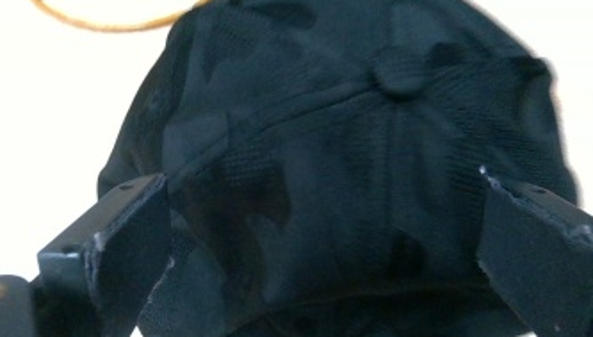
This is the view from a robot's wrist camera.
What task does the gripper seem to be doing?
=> Picking up or placing a cap
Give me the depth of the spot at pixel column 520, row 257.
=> roughly 8 centimetres
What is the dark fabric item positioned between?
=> It is between the two dark gripper fingers.
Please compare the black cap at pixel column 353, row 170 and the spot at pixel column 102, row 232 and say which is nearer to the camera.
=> the spot at pixel column 102, row 232
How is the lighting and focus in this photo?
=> The background is very bright and washed out, and the image looks somewhat blurry.
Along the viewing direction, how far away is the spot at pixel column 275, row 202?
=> roughly 9 centimetres
